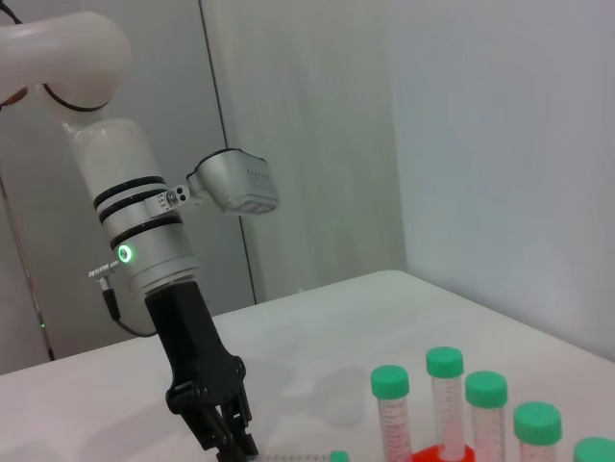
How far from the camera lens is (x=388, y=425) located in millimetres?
333

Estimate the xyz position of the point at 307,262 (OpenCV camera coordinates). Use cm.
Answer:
(-1.7, 8.4, 164.3)

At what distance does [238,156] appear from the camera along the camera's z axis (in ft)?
1.353

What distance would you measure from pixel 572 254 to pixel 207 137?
1613 millimetres

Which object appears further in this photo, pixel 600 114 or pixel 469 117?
pixel 469 117

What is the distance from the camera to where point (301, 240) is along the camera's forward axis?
1.649 metres

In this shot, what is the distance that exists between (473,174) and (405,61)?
7.63 inches

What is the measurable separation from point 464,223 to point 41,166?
155.1cm

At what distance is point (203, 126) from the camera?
2026mm

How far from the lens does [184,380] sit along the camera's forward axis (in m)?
0.406

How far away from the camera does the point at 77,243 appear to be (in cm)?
199.0

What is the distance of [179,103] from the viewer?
1.977 m

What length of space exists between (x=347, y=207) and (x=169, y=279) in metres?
0.942

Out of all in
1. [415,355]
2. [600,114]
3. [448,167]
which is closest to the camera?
[600,114]

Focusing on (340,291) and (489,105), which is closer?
(489,105)

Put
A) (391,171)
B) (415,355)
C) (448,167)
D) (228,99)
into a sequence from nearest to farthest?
1. (415,355)
2. (448,167)
3. (391,171)
4. (228,99)

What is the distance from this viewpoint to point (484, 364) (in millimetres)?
593

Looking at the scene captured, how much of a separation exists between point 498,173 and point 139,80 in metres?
1.519

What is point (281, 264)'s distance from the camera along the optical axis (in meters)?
1.863

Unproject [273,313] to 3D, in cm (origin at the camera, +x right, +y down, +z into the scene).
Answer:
(-5.5, 11.0, 79.3)

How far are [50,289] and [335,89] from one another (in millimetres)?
1307

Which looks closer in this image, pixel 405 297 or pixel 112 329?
pixel 405 297

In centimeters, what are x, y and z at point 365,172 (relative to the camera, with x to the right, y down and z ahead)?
(10.9, -12.6, 122.2)
